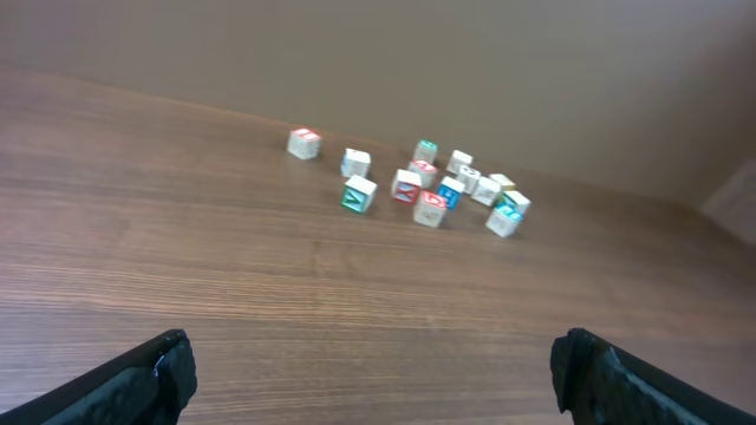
To separate the plainer cube near (450,190) from the gripper, is it good advice to move the plainer cube near (450,190) toward the camera image's left?

No.

Would nudging the letter cube near (302,146) a little to the right in the camera's view make the gap between the letter cube near (302,146) and the gripper smaller or larger?

Smaller.

If the letter cube near (302,146) slid into the plainer cube near (450,190), which way would the plainer cube near (450,190) get knocked from the camera's view, right or left?

Right.

